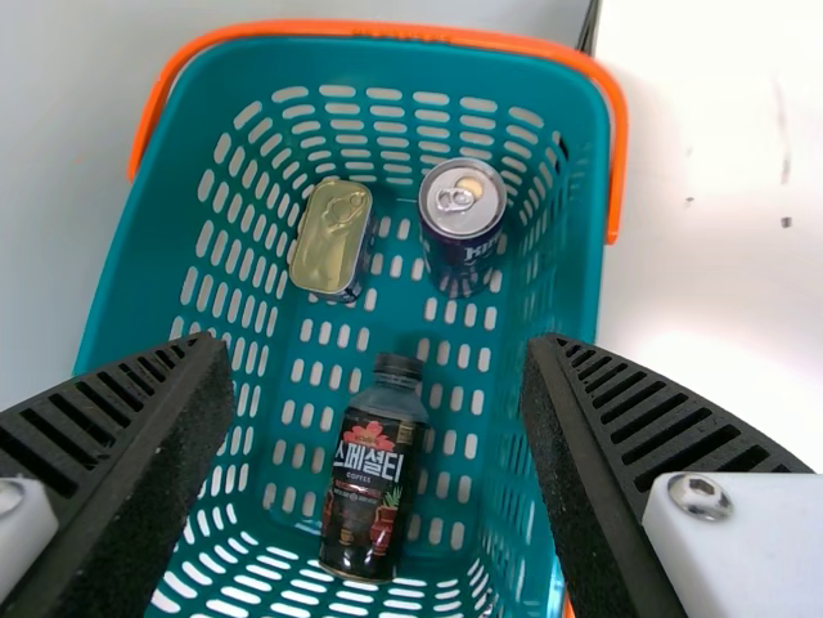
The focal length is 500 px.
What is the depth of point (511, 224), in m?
0.447
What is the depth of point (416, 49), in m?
0.317
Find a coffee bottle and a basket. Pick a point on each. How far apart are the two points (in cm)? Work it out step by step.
Coffee bottle: at (369, 489), depth ≈ 35.9 cm
Basket: at (142, 296), depth ≈ 28.8 cm
Offset in the image plane ≈ 18.6 cm
Depth offset = 35.9 − 28.8 = 7.1 cm
Straight-line distance = √(offset in the image plane² + depth offset²) = √(18.6² + 7.1²) = 19.9 cm
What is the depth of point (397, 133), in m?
0.397
